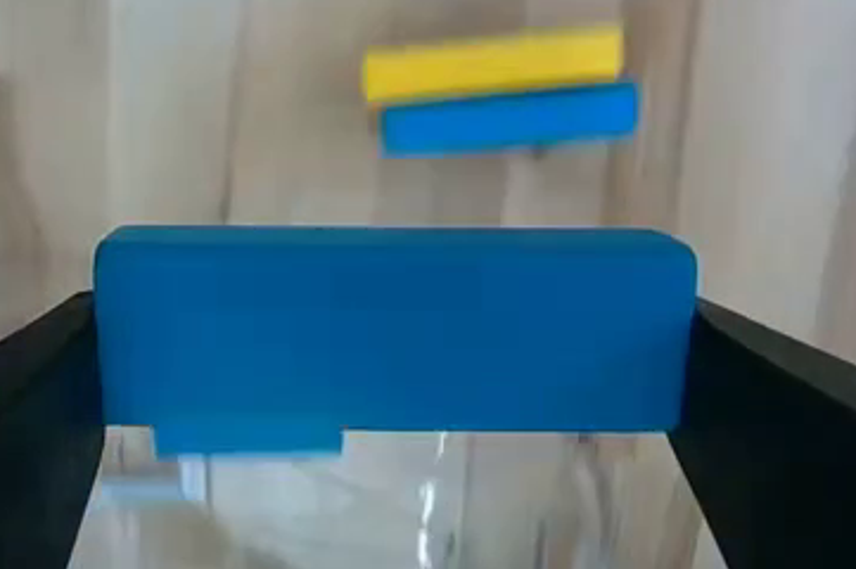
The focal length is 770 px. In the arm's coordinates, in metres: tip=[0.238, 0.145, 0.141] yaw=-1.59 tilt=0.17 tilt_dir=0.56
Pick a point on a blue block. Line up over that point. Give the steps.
Blue block: pixel (394, 330)
Spot straight below the gripper: (401, 330)
Error right in the image: about -0.001 m
Error up in the image: about 0.005 m
Image right, in the arm's axes = (cos(yaw), sin(yaw)) = (cos(-1.59), sin(-1.59)) = (-0.019, -1.000)
Image up, in the arm's axes = (-sin(yaw), cos(yaw)) = (1.000, -0.019)
Move = error right * image right + error up * image up = -0.001 * (-0.019, -1.000) + 0.005 * (1.000, -0.019) = (0.005, 0.001) m
New position = tip + move = (0.238, 0.145) + (0.005, 0.001) = (0.243, 0.146) m
Length of the move = sqrt(0.005^2 + 0.001^2) = 0.005 m
Lined up before moving (within 0.02 m)? 0.005 < 0.02, so yes
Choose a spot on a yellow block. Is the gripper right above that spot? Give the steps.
Yellow block: pixel (494, 62)
Spot straight below the gripper: (401, 330)
Error right in the image: about 0.025 m
Error up in the image: about 0.032 m
Image right, in the arm's axes = (cos(yaw), sin(yaw)) = (cos(-1.59), sin(-1.59)) = (-0.019, -1.000)
Image up, in the arm's axes = (-sin(yaw), cos(yaw)) = (1.000, -0.019)
Move = error right * image right + error up * image up = 0.025 * (-0.019, -1.000) + 0.032 * (1.000, -0.019) = (0.032, -0.026) m
New position = tip + move = (0.238, 0.145) + (0.032, -0.026) = (0.270, 0.119) m
Length of the move = sqrt(0.032^2 + (-0.026)^2) = 0.041 m
Lined up (within 0.02 m)? 0.041 >= 0.02, so no
